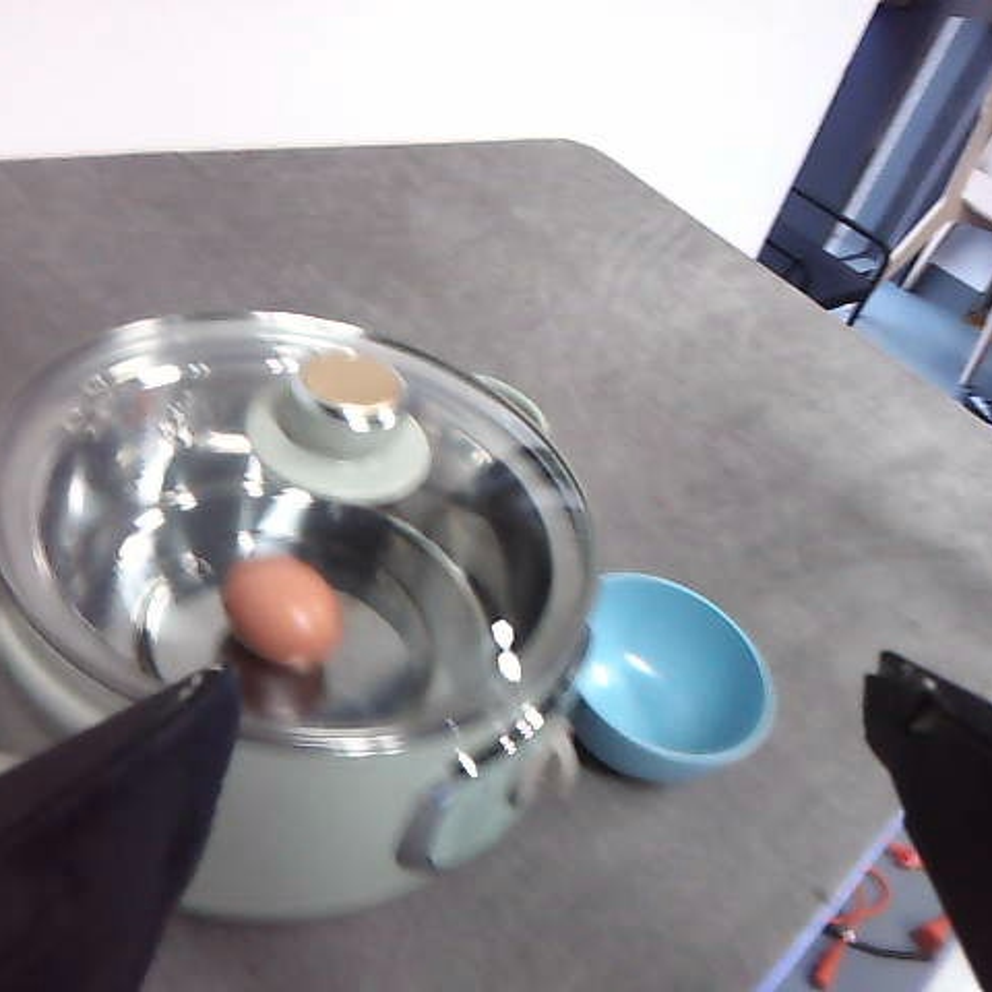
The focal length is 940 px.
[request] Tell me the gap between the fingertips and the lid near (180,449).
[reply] 34.2 centimetres.
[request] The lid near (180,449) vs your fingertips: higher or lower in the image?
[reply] Higher.
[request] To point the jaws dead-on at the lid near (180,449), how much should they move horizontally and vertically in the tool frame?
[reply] Left by 17.0 centimetres, down by 5.7 centimetres.
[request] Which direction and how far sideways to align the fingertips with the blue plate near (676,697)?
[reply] Right by 6.7 centimetres.
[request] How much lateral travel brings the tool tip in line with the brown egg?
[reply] Left by 11.5 centimetres.
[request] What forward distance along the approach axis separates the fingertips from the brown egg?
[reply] 24.0 centimetres.
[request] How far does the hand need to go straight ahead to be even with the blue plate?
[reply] 33.7 centimetres.
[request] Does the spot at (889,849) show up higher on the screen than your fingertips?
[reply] No.
